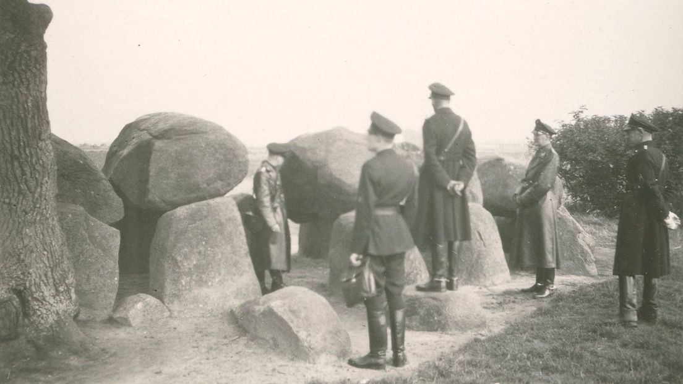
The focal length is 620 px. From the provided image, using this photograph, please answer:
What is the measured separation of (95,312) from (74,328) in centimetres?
79

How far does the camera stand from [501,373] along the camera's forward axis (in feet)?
17.1

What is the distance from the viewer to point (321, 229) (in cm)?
1014

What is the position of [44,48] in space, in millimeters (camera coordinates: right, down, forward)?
(-2721, -1311, 5660)

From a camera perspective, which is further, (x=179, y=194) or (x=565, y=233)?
(x=565, y=233)

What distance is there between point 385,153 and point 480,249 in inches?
162

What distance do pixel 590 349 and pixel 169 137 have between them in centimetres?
562

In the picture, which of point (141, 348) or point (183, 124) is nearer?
point (141, 348)

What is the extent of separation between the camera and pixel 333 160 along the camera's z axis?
902 cm

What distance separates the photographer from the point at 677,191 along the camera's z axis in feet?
37.7

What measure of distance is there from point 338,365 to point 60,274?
2.79 metres

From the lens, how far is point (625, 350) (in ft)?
18.6

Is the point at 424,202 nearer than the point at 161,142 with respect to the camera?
Yes

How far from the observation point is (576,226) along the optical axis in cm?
984

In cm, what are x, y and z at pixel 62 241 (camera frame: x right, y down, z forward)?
(-272, 48, 603)

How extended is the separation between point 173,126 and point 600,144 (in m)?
8.70

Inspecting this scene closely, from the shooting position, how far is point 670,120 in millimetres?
11125

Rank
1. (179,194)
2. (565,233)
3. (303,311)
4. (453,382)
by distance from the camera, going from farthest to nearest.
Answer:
(565,233), (179,194), (303,311), (453,382)

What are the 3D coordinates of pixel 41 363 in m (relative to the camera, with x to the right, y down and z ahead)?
(-2.61, 1.49, 5.37)

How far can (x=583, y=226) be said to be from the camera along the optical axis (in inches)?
490

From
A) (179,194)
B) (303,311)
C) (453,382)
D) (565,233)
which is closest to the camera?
(453,382)

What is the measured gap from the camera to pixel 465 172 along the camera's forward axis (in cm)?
676

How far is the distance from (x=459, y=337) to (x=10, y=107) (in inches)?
191
